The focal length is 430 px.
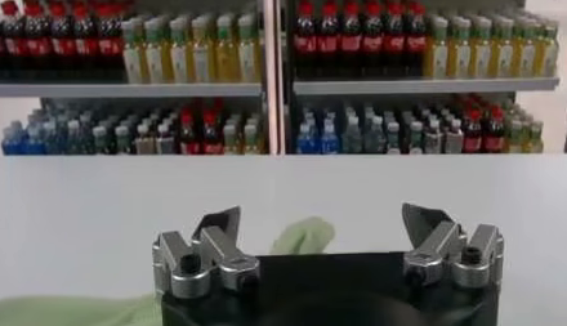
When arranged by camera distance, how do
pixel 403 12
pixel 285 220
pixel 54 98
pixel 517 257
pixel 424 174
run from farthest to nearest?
pixel 54 98 → pixel 403 12 → pixel 424 174 → pixel 285 220 → pixel 517 257

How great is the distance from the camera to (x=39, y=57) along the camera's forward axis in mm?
1406

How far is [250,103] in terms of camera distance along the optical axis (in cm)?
161.6

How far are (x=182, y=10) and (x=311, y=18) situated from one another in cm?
55.6

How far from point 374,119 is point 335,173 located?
90.4cm

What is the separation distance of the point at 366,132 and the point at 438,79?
0.290 meters

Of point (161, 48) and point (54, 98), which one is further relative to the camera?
point (54, 98)

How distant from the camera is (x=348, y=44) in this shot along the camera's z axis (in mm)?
1328

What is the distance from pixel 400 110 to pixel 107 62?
3.319 ft

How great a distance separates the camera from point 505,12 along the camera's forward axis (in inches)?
56.48

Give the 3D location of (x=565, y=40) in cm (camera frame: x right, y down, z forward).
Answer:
(104.0, -45.2, 145.3)

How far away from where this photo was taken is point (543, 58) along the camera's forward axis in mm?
1285

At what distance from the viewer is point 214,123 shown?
1447 millimetres

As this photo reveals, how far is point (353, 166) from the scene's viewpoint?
55.3 centimetres

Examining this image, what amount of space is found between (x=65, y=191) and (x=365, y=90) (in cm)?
100.8

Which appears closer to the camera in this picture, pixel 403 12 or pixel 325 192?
pixel 325 192

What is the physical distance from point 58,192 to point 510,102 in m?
1.571

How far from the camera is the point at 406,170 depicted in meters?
0.535

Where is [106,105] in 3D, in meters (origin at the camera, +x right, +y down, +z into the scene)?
(-0.648, -0.216, 1.656)

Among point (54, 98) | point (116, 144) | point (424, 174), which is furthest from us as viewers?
point (54, 98)

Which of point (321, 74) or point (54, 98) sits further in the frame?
point (54, 98)

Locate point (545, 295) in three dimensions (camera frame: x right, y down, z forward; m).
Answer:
(0.203, 0.103, 0.311)

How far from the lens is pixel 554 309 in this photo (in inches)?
11.68
